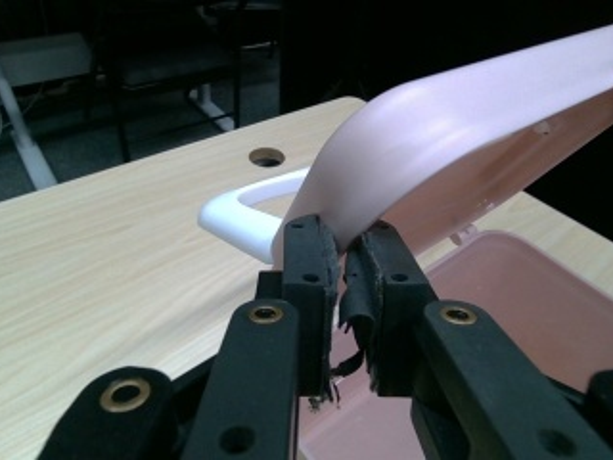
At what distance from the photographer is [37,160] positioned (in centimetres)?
145.6

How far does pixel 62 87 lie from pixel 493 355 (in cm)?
216.2

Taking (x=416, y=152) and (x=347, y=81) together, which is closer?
(x=416, y=152)

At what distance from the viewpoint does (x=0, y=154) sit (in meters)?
1.501

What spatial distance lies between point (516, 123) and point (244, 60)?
2.512m

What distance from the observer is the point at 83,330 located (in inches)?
13.82

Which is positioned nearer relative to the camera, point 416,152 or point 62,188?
point 416,152

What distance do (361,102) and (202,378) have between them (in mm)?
712

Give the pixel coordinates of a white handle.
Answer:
(242,215)

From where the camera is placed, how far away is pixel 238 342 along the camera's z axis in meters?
0.065

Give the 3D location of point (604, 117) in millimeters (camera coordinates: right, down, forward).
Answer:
(169, -63, 236)

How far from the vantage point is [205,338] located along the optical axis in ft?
1.174

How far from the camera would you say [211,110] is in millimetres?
1866

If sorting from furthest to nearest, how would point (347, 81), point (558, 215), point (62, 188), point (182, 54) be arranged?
point (347, 81)
point (182, 54)
point (558, 215)
point (62, 188)

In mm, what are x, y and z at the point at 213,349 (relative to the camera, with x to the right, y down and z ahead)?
(-79, 101, 351)

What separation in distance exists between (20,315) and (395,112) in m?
0.387

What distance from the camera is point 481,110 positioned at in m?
0.098

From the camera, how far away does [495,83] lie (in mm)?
109
